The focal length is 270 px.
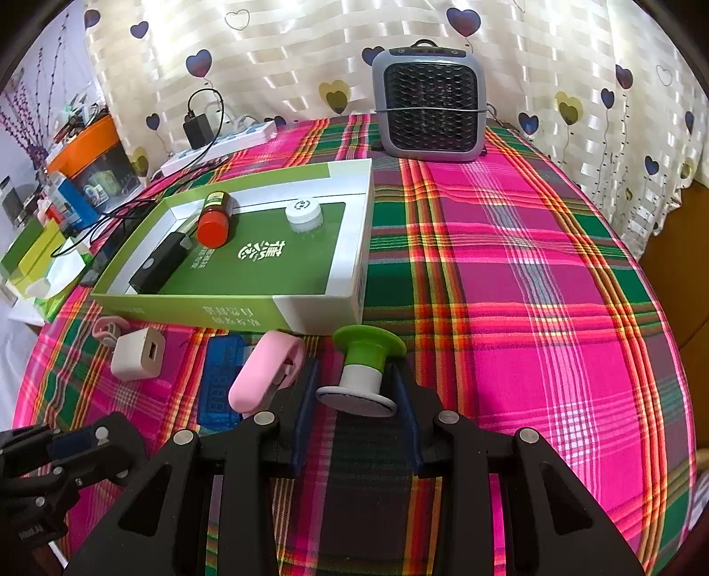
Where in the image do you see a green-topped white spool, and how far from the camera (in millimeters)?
[365, 368], 107 millimeters

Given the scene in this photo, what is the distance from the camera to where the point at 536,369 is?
115 mm

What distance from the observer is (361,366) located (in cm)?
10.8

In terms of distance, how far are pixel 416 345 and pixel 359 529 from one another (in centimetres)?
9.5

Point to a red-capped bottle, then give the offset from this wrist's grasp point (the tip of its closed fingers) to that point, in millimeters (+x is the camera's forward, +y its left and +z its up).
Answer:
(216, 219), offset (69, 113, 101)

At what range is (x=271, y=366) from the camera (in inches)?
4.59

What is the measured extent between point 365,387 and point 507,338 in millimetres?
84

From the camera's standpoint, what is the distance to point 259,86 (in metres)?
0.394

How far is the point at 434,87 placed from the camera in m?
0.197

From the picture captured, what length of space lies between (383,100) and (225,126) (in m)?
0.434

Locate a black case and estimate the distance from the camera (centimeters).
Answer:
(162,263), 18.9 centimeters

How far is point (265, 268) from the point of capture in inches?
7.37

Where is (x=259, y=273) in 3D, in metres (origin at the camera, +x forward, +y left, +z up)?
(0.185, 0.066, 0.017)

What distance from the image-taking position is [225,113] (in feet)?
1.446

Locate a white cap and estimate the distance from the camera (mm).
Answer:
(303, 215), 191 mm

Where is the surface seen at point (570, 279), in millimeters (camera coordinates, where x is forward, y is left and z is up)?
(145, -151, 12)

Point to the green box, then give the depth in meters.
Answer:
(186, 308), 0.144 meters

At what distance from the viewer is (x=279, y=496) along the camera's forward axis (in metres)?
0.097

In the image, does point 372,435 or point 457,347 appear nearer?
point 372,435

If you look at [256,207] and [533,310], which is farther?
[256,207]

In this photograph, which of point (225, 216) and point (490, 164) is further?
point (490, 164)

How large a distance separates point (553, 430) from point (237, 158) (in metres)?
0.500

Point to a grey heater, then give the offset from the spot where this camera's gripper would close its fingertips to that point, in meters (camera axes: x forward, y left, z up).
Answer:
(427, 110), offset (0.087, -0.073, 0.221)
